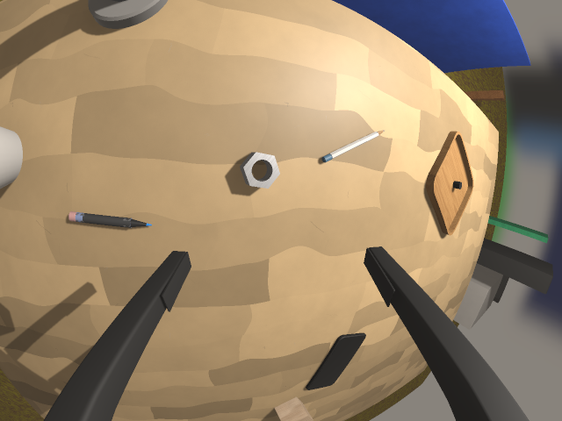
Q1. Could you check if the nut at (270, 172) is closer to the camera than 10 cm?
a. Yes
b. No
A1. b.

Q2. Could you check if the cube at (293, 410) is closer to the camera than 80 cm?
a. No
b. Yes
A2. b.

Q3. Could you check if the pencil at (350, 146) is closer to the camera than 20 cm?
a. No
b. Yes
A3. a.

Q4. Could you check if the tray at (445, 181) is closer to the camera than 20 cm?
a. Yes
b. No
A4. b.

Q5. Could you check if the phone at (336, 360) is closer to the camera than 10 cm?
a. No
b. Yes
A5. a.

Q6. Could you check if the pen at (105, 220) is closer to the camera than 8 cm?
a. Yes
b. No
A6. b.

